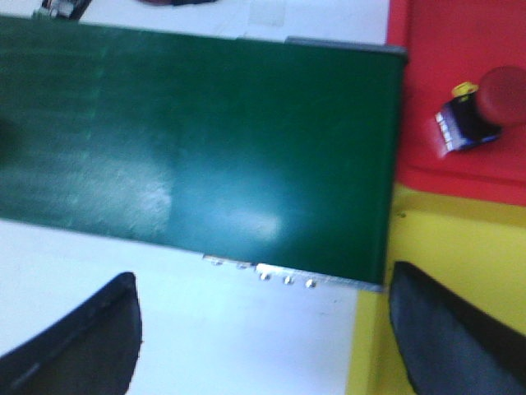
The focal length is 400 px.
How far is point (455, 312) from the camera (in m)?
0.085
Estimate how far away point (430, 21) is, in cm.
32.8
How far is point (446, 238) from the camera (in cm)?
30.2
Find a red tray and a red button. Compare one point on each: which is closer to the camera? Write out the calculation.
Red tray: pixel (455, 39), depth ≈ 32.5 cm
Red button: pixel (501, 94), depth ≈ 24.0 cm
Depths: 24.0 < 32.5
Closer: red button
